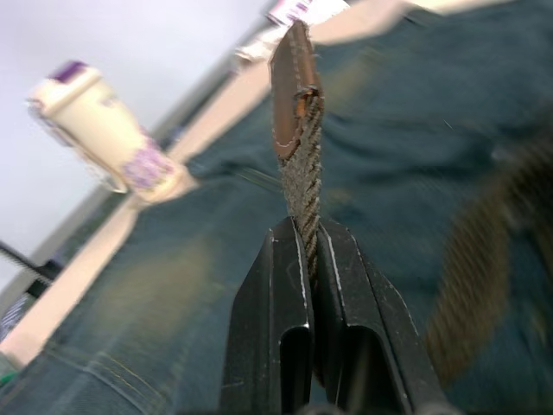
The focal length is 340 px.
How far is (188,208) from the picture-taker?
1.115ft

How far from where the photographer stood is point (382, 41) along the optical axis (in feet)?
1.174

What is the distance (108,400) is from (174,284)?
90mm

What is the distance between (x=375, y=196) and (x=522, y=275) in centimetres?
9.3

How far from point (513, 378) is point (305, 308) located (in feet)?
0.331

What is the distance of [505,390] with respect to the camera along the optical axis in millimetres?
113

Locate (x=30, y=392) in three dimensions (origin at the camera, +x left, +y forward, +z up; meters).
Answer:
(0.206, 0.281, -0.158)

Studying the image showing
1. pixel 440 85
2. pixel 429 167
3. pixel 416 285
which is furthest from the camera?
pixel 440 85

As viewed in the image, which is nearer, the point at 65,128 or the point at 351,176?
the point at 351,176

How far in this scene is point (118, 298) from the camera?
0.315 metres

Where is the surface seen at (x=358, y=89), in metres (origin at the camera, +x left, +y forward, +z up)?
(-0.077, 0.312, 0.108)

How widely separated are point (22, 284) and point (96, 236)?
0.553 ft

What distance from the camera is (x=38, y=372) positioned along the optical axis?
0.977 ft

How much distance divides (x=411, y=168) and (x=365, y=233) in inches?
2.10

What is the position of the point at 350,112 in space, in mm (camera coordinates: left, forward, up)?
(-65, 290, 80)

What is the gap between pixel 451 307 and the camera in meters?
0.140

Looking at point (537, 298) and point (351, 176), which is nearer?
point (537, 298)

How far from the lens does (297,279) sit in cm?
6.7

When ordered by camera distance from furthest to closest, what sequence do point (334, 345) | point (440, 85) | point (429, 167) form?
point (440, 85) > point (429, 167) > point (334, 345)

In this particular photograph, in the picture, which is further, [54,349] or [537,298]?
[54,349]

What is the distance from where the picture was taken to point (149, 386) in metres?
0.214

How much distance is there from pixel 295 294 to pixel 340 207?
163mm

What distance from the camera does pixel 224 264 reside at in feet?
0.837
